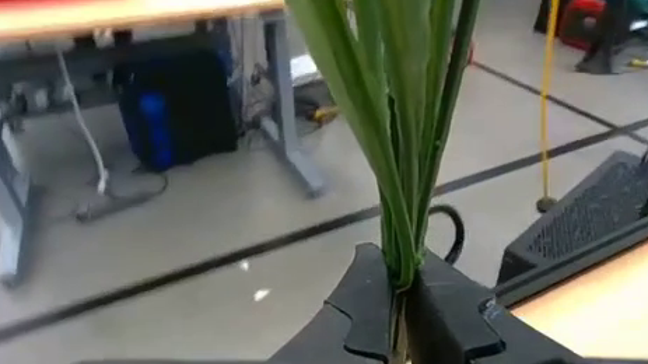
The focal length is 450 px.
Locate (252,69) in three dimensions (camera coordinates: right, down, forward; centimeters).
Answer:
(-38.2, -60.8, 250.4)

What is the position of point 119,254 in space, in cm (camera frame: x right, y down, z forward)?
(-81.8, 29.1, 186.5)

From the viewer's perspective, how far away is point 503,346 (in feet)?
0.193

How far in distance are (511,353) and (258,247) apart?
1.829 m

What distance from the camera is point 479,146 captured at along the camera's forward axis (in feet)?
7.812

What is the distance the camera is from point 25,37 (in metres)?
1.323

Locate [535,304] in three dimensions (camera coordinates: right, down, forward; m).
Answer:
(0.204, 0.118, 0.420)

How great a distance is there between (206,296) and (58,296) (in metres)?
0.549

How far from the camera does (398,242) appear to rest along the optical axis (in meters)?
0.091

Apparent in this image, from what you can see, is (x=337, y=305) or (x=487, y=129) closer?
(x=337, y=305)

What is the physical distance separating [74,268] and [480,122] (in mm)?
2159

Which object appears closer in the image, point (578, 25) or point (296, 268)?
point (296, 268)

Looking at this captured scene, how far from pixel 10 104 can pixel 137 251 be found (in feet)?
3.366

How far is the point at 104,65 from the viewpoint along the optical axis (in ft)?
6.385

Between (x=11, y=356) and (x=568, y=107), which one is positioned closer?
(x=11, y=356)

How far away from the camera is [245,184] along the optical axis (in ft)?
7.313

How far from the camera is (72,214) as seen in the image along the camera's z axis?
209.3cm

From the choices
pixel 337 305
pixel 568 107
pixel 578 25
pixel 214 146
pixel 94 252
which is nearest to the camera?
pixel 337 305

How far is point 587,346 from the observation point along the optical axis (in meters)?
0.378

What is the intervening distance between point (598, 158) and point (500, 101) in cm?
75.2

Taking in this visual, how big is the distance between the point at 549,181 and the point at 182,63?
180.7 centimetres

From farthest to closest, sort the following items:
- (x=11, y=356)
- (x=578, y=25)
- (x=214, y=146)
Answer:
(x=578, y=25)
(x=214, y=146)
(x=11, y=356)

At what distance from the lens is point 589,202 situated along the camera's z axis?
1.004m
